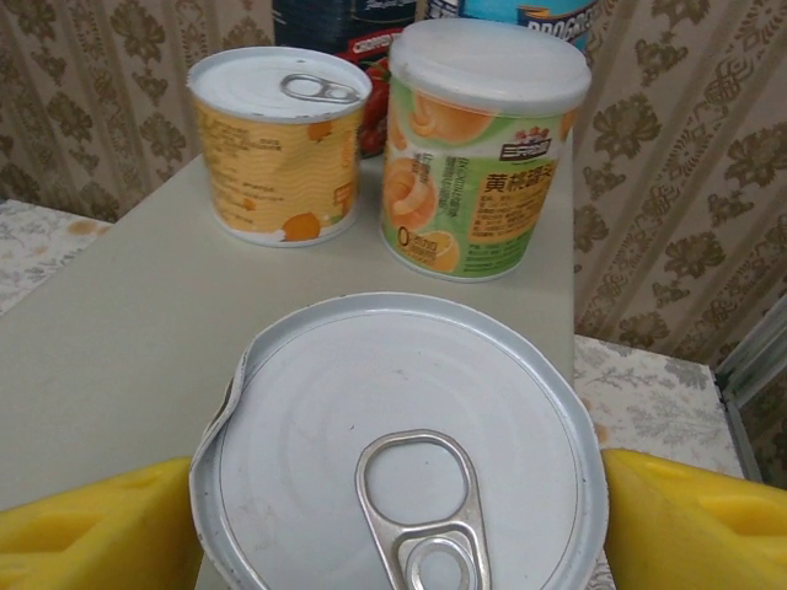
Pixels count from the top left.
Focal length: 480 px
Query: Sliding the peach can at (x=480, y=160) straight sideways in the image until it meets the orange can at (x=280, y=148), which direction would it travel: right or left?
Result: left
Query: If I poke the right side of the orange can at (x=280, y=148), as seen in the image, does it move closer to the peach can at (x=480, y=160)?
Result: no
